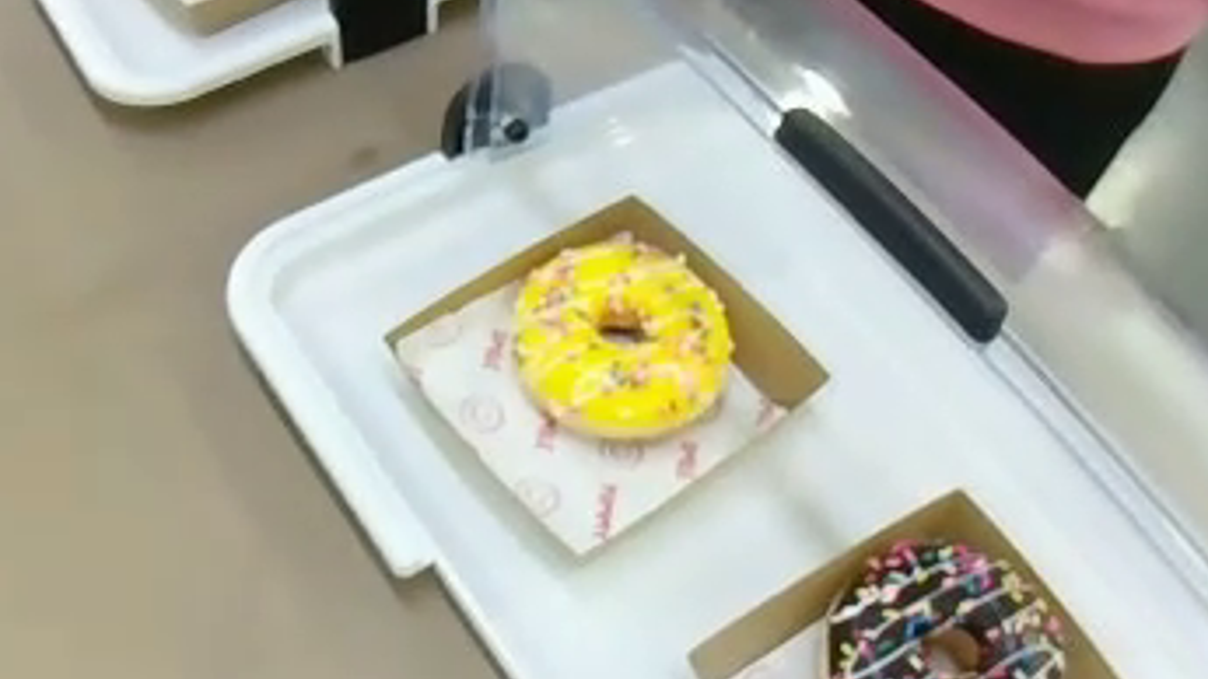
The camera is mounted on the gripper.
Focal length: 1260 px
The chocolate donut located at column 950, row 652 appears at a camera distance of 45.4 cm.
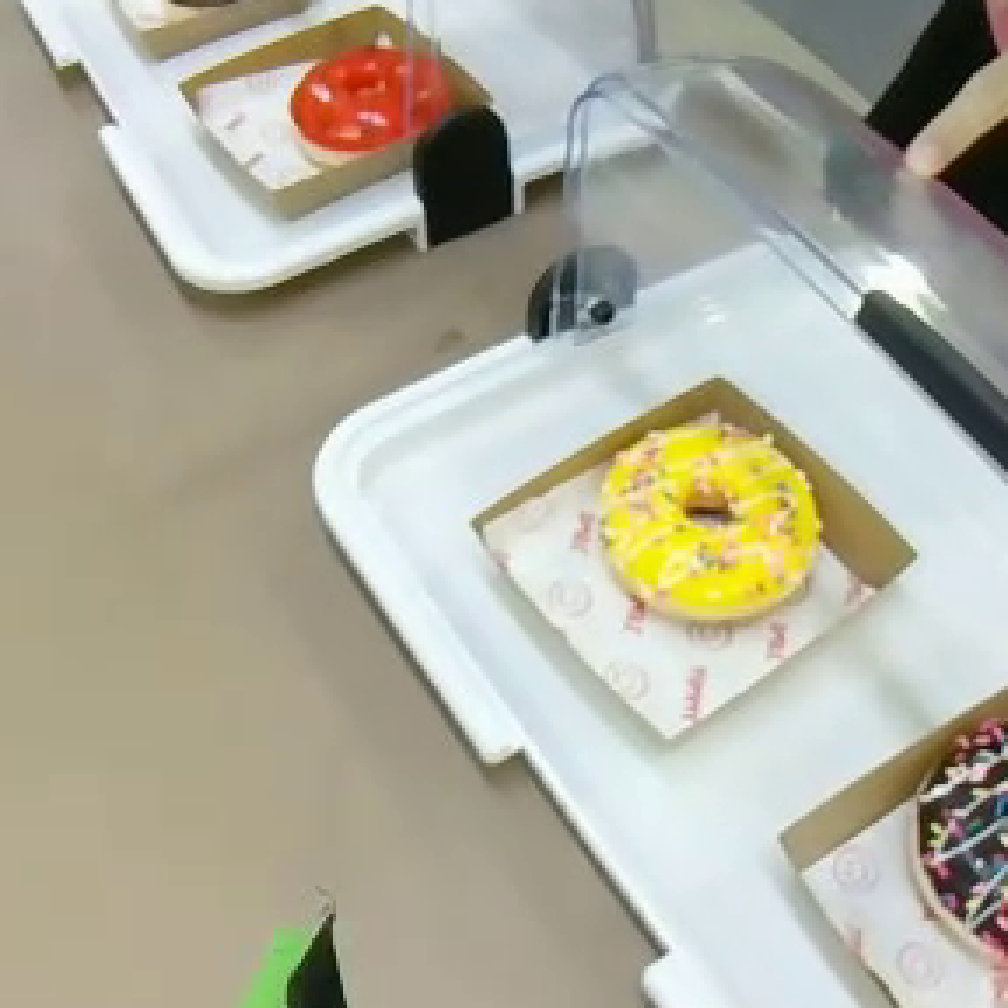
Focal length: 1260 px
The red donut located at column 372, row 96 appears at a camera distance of 66.7 cm.
